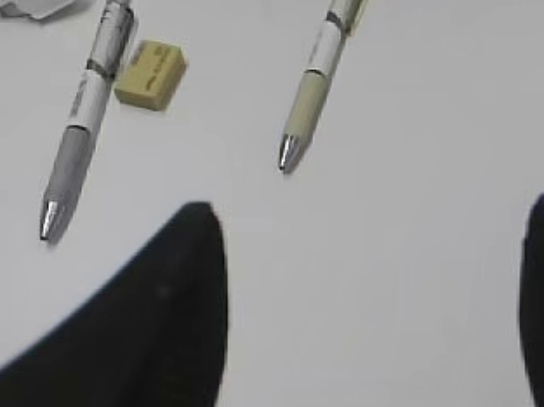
Would you mind estimating how wide the eraser at column 146, row 84 is?
A: 23 mm B: 37 mm
A
Range to the eraser at column 146, row 84?
A: 604 mm B: 265 mm C: 400 mm
C
Compute the real length of the eraser at column 146, row 84.
A: 70 mm B: 33 mm
B
If I'm looking through this camera, how far away is the grey pen at column 115, row 28?
A: 1822 mm B: 423 mm C: 877 mm D: 3784 mm
B
